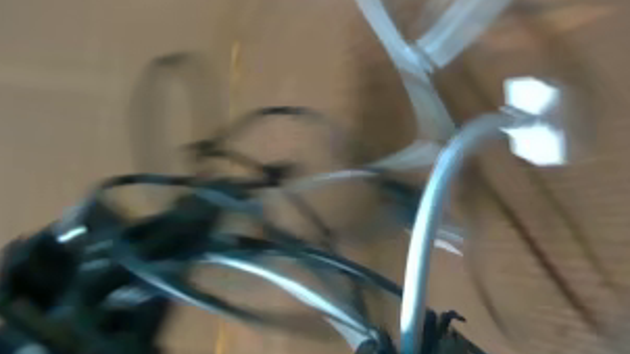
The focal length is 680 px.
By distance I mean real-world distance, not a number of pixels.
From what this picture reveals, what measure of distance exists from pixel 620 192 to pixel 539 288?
6.1 centimetres

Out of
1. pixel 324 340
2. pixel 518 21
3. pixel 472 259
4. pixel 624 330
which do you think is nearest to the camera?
pixel 624 330

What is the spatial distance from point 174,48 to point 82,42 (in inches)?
4.96

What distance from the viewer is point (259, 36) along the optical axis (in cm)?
88.9

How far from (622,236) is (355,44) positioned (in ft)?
1.05

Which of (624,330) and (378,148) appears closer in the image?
(624,330)

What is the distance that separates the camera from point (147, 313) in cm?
34.9

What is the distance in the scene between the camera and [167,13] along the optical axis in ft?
3.38

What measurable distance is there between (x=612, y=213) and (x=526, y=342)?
2.93 inches

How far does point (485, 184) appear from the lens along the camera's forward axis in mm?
311

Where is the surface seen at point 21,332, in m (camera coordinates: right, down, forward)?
(-0.135, 0.072, 0.335)

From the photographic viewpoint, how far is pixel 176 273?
34.8 centimetres

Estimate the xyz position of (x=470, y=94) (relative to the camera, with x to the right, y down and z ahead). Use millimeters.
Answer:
(77, -41, 329)

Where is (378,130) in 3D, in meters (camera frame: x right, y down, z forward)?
(0.043, -0.031, 0.448)

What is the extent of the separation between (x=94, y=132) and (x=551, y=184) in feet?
2.76

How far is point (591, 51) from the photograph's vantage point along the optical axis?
0.24 m

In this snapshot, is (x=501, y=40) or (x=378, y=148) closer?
(x=501, y=40)

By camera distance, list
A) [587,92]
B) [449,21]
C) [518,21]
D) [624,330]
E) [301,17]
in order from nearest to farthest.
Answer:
[624,330] → [587,92] → [518,21] → [449,21] → [301,17]

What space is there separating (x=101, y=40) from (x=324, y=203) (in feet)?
1.91

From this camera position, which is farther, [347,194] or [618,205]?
[347,194]

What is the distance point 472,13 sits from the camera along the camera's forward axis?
0.33 m

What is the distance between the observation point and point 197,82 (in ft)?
3.41

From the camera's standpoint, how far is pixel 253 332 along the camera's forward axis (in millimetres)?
833
